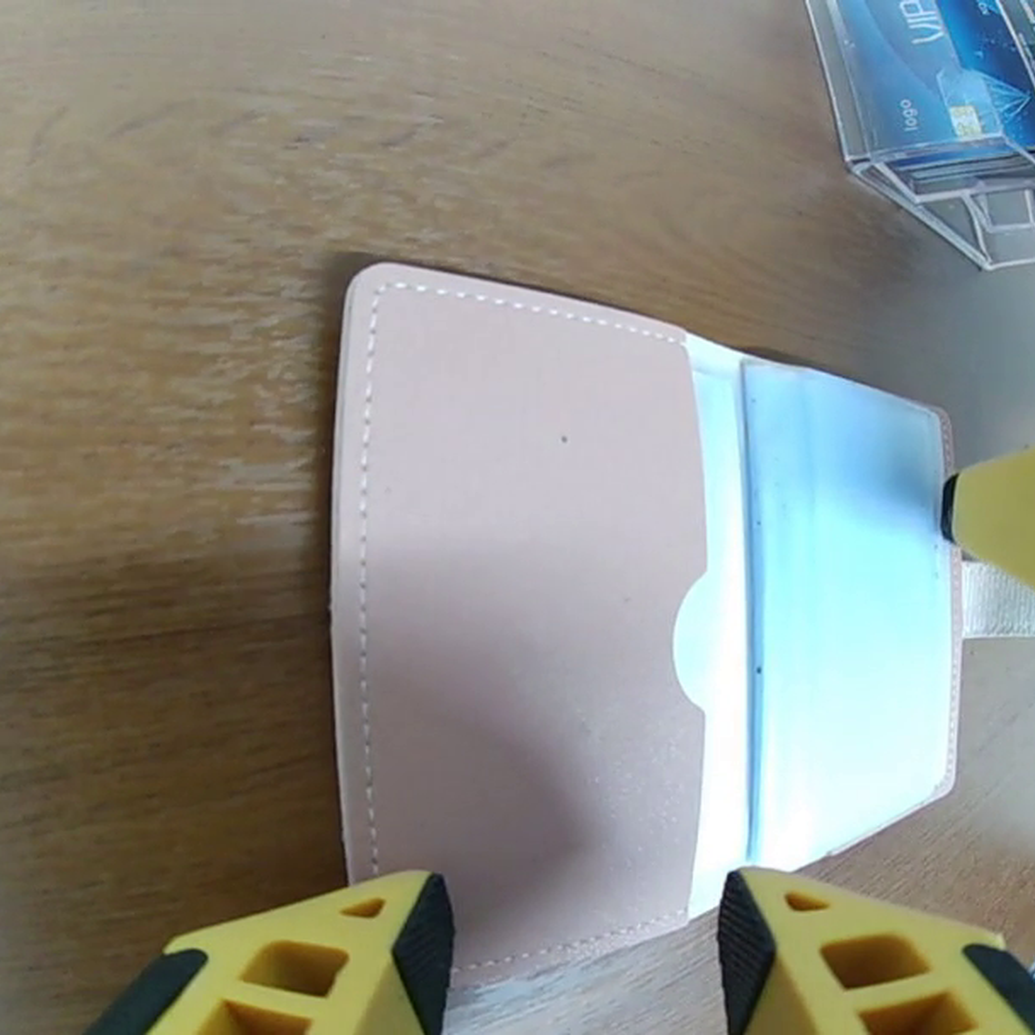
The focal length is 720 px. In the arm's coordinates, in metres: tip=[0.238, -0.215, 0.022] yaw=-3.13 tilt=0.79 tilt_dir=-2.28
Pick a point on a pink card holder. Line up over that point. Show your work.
Pink card holder: pixel (525, 581)
Spot straight below the gripper: (557, 857)
Offset right in the picture ≈ -0.006 m
Offset up in the picture ≈ 0.042 m
Picture right, in the arm's axes = (cos(yaw), sin(yaw)) = (cos(-3.13), sin(-3.13)) = (-1.000, -0.012)
Picture up, in the arm's axes = (-sin(yaw), cos(yaw)) = (0.012, -1.000)
Move = offset right × picture right + offset up × picture up = -0.006 × (-1.000, -0.012) + 0.042 × (0.012, -1.000) = (0.007, -0.042) m
New position = tip + move = (0.238, -0.215) + (0.007, -0.042) = (0.245, -0.257) m
Distance to move = √(0.007² + (-0.042)²) = 0.043 m
Already lined up (within 0.02 m)? 0.043 ≥ 0.02, so no
